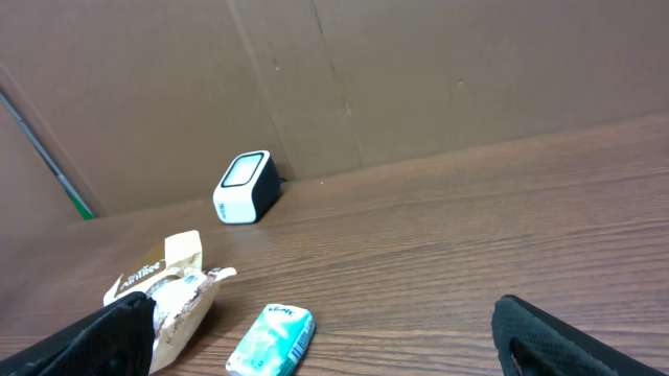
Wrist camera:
**Before grasping the pale green packet at (x=270, y=349), should you move the gripper right?
A: Yes
B: No**
B

**I'm the arm. In my wrist camera, how far is the pale green packet at (x=270, y=349) above or below where I'm pointing?
A: up: 17.9 centimetres
B: down: 17.9 centimetres**
B

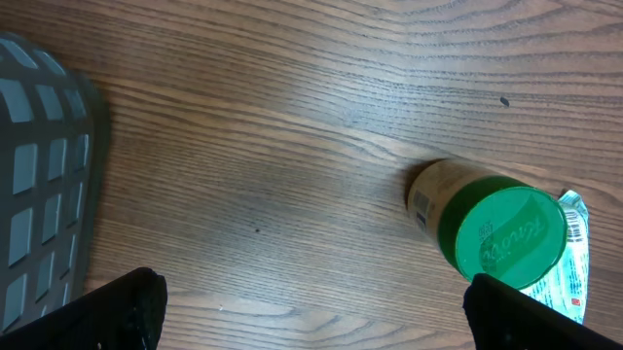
**Before grasping the green-lid jar at (x=492, y=220), should you move the gripper right?
A: Yes
B: No**
A

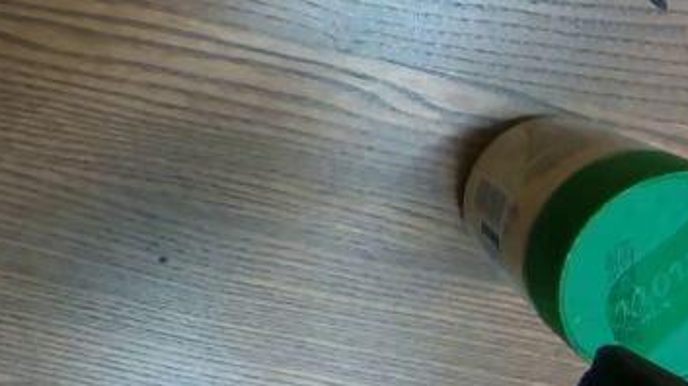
**Before grasping the green-lid jar at (x=632, y=238), should you move the gripper right?
A: No
B: Yes**
B

